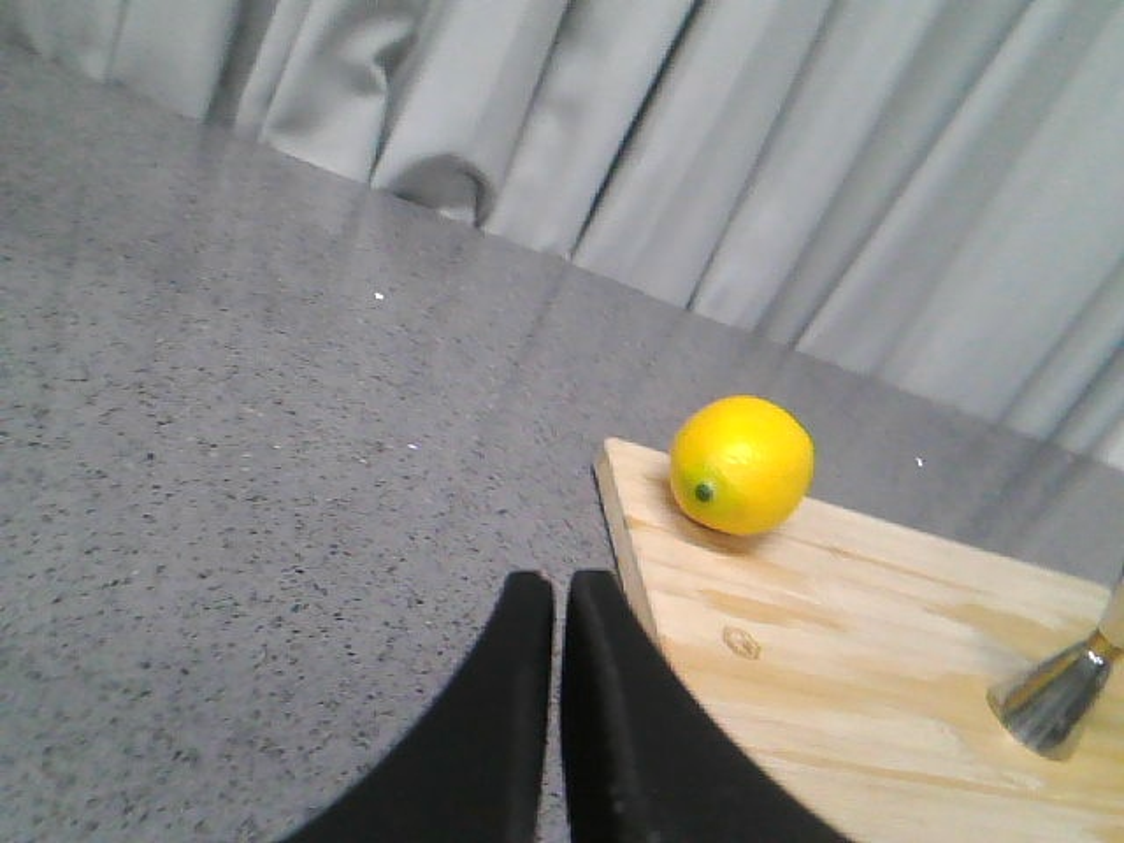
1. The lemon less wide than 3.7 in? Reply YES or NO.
YES
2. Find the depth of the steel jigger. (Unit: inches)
15.1 in
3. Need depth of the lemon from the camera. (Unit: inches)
15.5 in
